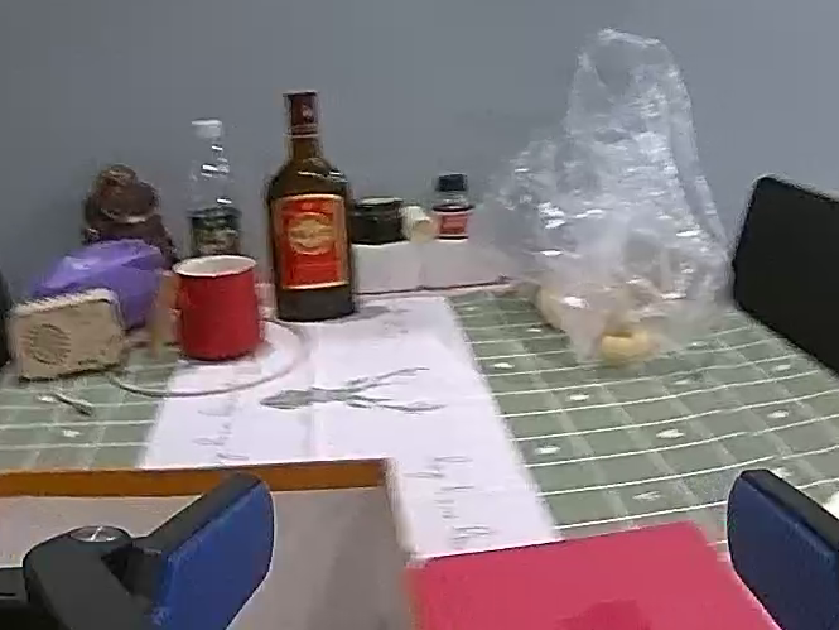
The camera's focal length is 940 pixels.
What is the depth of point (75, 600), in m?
0.082
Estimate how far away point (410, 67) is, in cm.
113.0
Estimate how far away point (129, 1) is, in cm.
103.9
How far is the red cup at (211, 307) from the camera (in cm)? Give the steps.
True span ≈ 8.0 cm
Edges: (176, 310), (258, 305)
Span in the image = sqrt((258 - 176)^2 + (310 - 305)^2) = 82 px
Depth = focal length * true span / span in the image = 940 * 8.0 / 82 = 91.7 cm
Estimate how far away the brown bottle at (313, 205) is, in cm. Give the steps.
True span ≈ 8.5 cm
Edges: (268, 208), (347, 204)
Span in the image = sqrt((347 - 268)^2 + (208 - 204)^2) = 79 px
Depth = focal length * true span / span in the image = 940 * 8.5 / 79 = 101.1 cm
